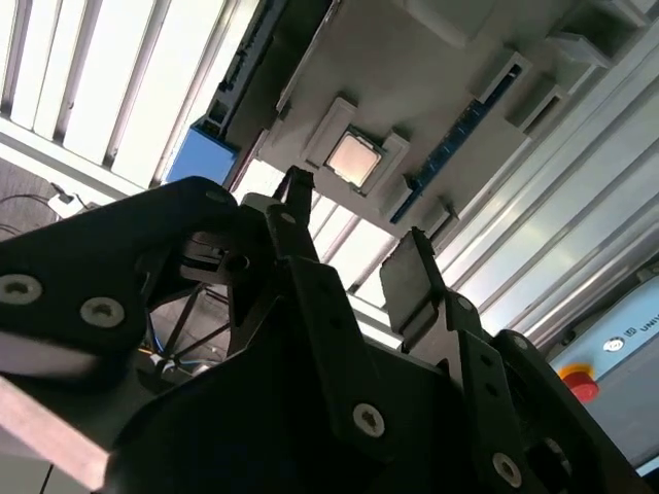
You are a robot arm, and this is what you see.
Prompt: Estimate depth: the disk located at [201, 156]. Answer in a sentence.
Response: The distance between the lens and the disk located at [201, 156] is 16.0 centimeters.

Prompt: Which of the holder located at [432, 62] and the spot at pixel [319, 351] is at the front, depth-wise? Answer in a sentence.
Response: Of the two, the holder located at [432, 62] and the spot at pixel [319, 351], the one nearest the camera is the spot at pixel [319, 351].

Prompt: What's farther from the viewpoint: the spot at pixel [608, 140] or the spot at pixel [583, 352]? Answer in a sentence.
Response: Between the spot at pixel [583, 352] and the spot at pixel [608, 140], the one that lies farther from the camera is the spot at pixel [583, 352].

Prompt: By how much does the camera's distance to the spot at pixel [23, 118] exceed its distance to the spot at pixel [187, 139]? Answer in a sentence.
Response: Relative to the camera, the spot at pixel [23, 118] is deeper than the spot at pixel [187, 139] by 15.9 centimeters.

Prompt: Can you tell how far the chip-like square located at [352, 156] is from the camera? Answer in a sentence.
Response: In camera coordinates, the chip-like square located at [352, 156] has a depth of 30.7 centimeters.

